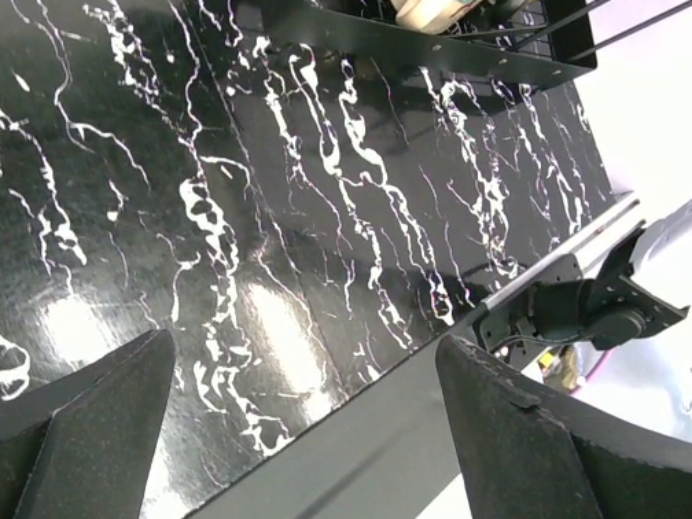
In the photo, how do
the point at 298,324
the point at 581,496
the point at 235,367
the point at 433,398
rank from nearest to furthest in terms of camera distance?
the point at 581,496
the point at 235,367
the point at 298,324
the point at 433,398

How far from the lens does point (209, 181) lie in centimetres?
38.4

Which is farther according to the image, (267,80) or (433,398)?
(433,398)

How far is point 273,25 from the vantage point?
1.345ft

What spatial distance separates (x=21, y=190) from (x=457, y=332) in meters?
0.381

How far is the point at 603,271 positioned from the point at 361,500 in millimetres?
295

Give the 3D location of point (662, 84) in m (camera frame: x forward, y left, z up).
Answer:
(0.712, -0.404, 0.224)

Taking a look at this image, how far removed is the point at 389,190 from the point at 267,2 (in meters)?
0.186

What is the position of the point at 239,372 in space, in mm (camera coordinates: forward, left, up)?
(375, 76, -81)

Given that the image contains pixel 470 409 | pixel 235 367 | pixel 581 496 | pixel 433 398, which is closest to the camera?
pixel 581 496

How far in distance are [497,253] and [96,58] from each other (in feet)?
1.360

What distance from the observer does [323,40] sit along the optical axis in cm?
43.5

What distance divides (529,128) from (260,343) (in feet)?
1.430

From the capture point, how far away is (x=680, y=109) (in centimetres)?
70.9

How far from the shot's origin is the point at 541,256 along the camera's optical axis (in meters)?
0.620

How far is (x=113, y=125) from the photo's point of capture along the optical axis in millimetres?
348

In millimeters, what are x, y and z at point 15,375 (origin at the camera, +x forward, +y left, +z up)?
(291, 189, -66)

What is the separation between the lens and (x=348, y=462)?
0.415m

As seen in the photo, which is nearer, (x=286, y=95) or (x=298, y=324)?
(x=298, y=324)

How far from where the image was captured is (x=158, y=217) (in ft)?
1.171

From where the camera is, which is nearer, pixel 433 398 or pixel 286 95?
pixel 286 95

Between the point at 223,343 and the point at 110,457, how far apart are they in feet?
0.903

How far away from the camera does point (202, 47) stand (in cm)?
39.8
